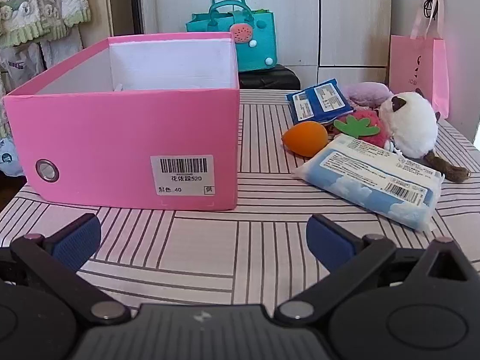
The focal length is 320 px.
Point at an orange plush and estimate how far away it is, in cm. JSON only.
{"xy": [307, 138], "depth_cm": 33.6}
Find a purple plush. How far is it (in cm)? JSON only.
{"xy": [369, 94], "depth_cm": 40.6}
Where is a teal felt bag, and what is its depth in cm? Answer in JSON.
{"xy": [252, 29], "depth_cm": 101.9}
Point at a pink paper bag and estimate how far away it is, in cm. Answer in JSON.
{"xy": [417, 58], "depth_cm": 88.8}
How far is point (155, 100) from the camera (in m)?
0.228
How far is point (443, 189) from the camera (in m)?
0.270
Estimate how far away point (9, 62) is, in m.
1.292
